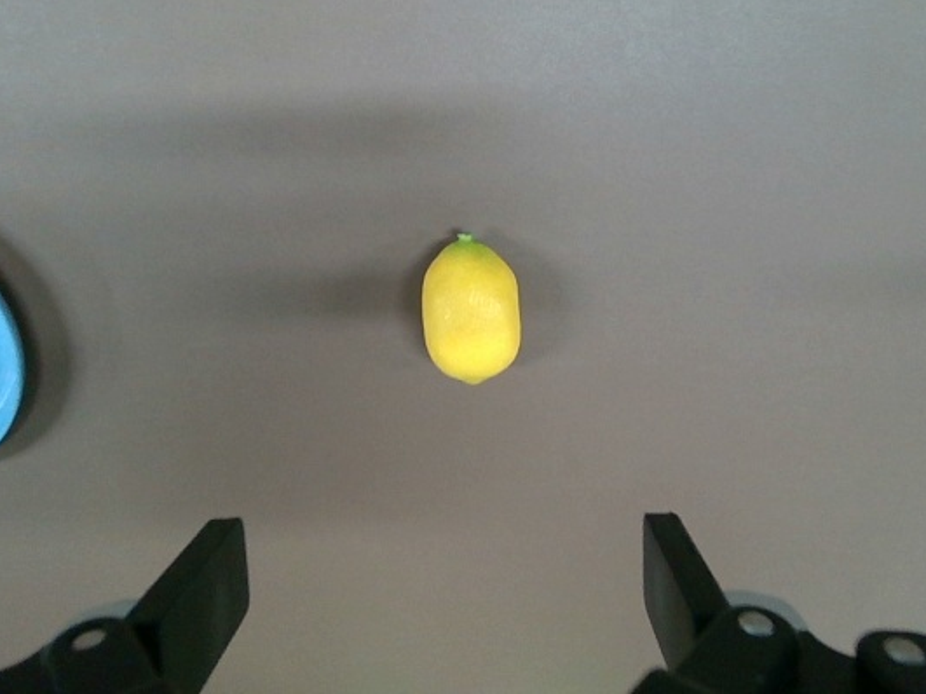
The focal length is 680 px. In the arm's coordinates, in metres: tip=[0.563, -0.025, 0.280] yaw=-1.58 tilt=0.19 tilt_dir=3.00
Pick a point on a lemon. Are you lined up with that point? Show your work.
Lemon: pixel (469, 292)
Spot straight below the gripper: (478, 253)
Gap right in the image ≈ -0.005 m
Gap up in the image ≈ -0.018 m
Image right, in the arm's axes = (cos(yaw), sin(yaw)) = (cos(-1.58), sin(-1.58)) = (-0.009, -1.000)
Image up, in the arm's axes = (-sin(yaw), cos(yaw)) = (1.000, -0.009)
Move = gap right · image right + gap up · image up = -0.005 · (-0.009, -1.000) + (-0.018) · (1.000, -0.009) = (-0.018, 0.005) m
Goal = tip + move = (0.563, -0.025) + (-0.018, 0.005) = (0.545, -0.020) m
Length of the move = √((-0.018)² + 0.005²) = 0.019 m
Lined up (within 0.02 m)? 0.019 < 0.02, so yes
